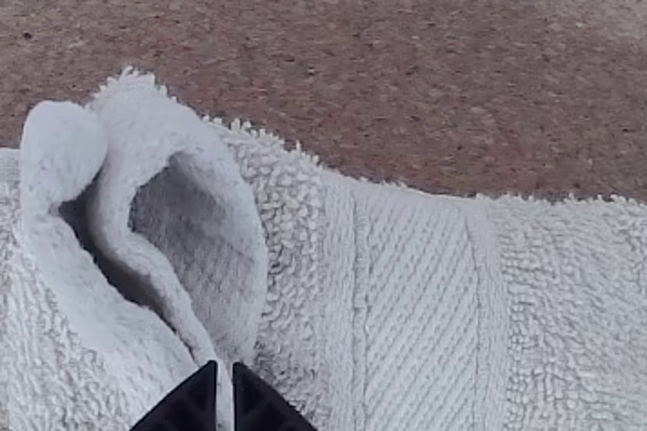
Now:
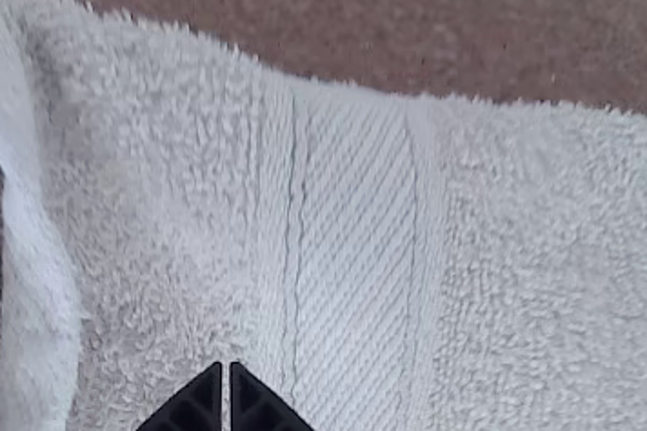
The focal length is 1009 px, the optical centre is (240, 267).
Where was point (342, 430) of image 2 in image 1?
out of view
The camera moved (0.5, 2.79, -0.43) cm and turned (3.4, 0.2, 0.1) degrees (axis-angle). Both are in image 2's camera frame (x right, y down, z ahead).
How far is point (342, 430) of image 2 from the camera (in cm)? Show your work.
In image 1: out of view, so can't triangulate
Estimated depth ≈ 17.8 cm
